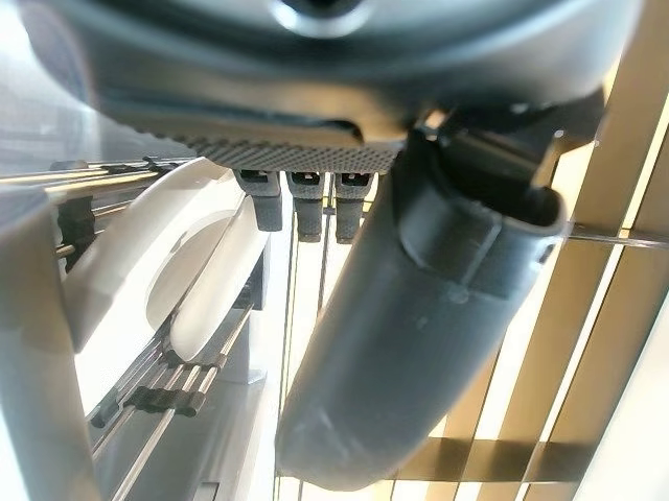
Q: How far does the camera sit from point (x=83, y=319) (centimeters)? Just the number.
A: 12.0
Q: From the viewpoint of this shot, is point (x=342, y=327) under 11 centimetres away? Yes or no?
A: yes
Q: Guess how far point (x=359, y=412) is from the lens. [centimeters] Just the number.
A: 7.3
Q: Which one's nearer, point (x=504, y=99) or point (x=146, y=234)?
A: point (x=504, y=99)
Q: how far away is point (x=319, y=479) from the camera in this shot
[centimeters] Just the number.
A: 8.7
